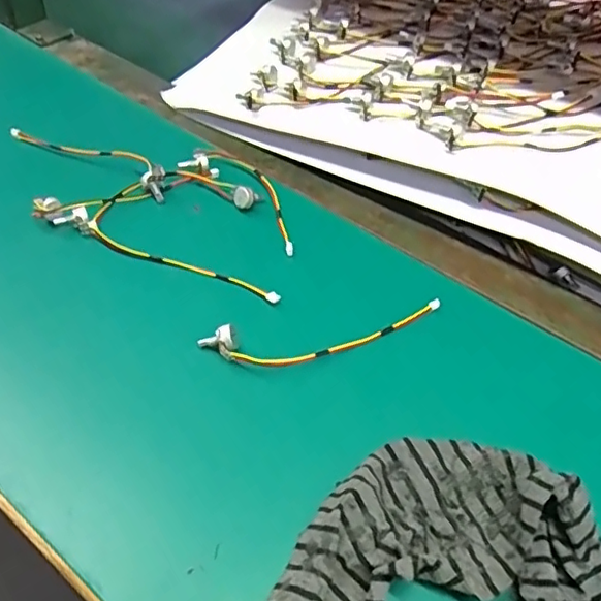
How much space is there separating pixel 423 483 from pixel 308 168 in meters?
0.293

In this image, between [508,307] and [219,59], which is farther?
[219,59]

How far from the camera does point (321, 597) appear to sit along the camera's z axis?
28.5cm

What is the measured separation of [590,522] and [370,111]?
0.337 meters

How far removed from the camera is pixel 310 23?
0.586 meters

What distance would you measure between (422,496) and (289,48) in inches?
16.59

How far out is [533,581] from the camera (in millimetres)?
294

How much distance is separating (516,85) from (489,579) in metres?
0.384

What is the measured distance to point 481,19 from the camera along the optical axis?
22.86 inches

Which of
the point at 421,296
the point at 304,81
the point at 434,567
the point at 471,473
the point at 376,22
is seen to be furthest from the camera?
the point at 376,22

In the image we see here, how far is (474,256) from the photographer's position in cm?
46.8

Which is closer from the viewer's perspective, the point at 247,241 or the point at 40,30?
the point at 247,241

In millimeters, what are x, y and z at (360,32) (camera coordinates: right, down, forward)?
(58, -256, 589)

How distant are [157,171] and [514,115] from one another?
28.3 centimetres

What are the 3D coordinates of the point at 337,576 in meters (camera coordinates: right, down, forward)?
(0.018, 0.133, 0.296)

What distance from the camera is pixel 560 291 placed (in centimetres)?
44.6

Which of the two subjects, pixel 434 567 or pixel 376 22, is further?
pixel 376 22

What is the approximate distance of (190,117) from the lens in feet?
1.890

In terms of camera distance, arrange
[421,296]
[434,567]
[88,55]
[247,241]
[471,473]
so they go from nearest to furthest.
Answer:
[434,567] < [471,473] < [421,296] < [247,241] < [88,55]

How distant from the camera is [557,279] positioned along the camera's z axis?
0.463 meters

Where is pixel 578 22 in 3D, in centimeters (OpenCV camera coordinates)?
(25.9, -25.9, 57.4)

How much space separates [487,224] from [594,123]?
0.404 ft

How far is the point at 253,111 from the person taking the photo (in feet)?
1.764
